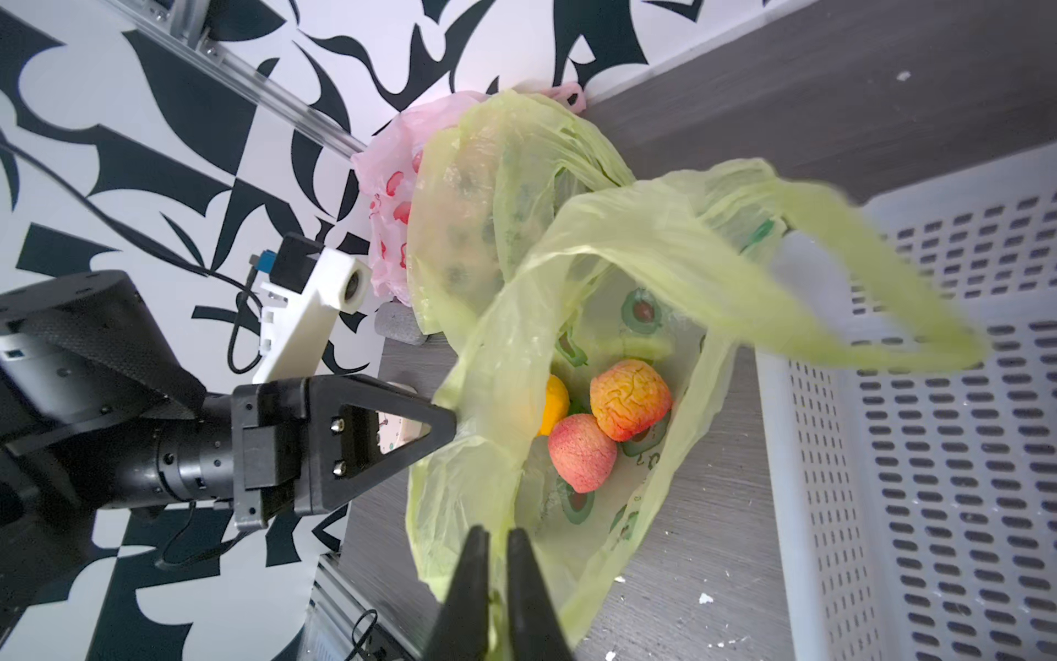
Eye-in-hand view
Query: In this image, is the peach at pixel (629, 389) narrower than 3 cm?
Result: No
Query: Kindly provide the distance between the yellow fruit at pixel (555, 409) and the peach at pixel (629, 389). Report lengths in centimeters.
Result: 9.1 cm
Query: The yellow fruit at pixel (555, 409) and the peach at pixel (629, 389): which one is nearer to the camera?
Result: The peach
